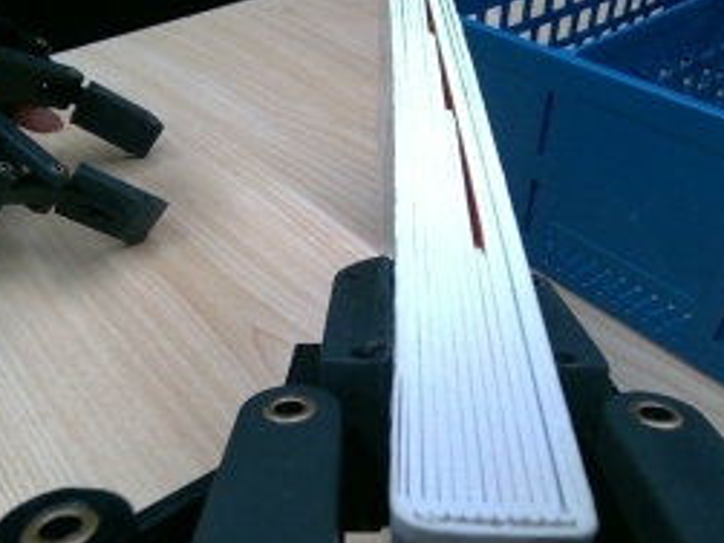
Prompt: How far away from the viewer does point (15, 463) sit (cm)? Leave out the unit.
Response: 20.1

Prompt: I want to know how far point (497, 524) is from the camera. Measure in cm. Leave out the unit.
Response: 5.9

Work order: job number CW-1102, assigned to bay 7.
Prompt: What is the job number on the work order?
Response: The job number is CW-1102.

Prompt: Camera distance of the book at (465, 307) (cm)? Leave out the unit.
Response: 8.1

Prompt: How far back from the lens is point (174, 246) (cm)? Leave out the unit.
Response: 28.4

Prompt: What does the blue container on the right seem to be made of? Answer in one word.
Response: Plastic

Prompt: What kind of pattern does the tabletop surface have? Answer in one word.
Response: Woodgrain

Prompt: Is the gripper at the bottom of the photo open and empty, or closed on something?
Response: Closed on something

